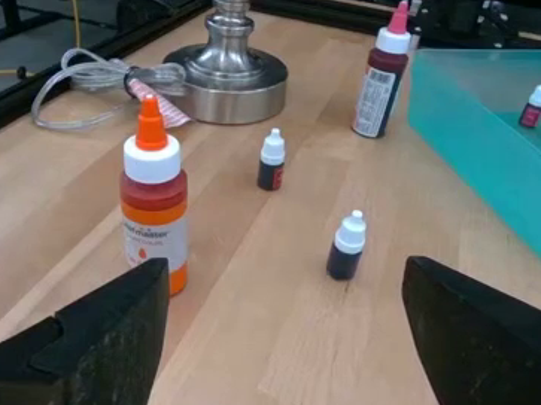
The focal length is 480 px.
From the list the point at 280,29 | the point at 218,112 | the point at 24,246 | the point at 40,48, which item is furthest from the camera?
the point at 40,48

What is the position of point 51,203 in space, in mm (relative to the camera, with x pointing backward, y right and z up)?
(-337, -157, -1)

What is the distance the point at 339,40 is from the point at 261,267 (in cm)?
46.9

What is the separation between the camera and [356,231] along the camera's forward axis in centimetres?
28.9

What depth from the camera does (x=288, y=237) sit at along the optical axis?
1.111ft

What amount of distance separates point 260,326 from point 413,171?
0.220m

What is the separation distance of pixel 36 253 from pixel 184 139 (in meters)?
0.171

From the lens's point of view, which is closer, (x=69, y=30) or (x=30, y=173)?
(x=30, y=173)

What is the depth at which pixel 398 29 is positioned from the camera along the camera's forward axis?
1.334ft

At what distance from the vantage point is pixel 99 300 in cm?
7.8

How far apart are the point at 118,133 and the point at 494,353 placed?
1.297 feet

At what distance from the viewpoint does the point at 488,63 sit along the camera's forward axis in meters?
0.502

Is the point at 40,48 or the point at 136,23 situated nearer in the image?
the point at 136,23

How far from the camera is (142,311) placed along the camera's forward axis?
0.270ft

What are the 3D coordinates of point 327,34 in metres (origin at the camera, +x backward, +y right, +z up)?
(-0.702, 0.081, 0.243)

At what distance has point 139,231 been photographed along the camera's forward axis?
0.246m

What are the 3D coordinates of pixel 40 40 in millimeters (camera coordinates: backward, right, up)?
(-2909, -1430, 1006)

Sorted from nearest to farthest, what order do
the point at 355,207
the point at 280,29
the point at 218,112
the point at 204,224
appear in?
the point at 204,224, the point at 355,207, the point at 218,112, the point at 280,29

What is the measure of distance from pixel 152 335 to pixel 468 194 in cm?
36.9

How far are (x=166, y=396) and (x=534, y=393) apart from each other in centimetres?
20.0

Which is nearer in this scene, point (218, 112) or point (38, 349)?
point (38, 349)

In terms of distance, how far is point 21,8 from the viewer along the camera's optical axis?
3.250 m

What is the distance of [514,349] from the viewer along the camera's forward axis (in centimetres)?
7.1
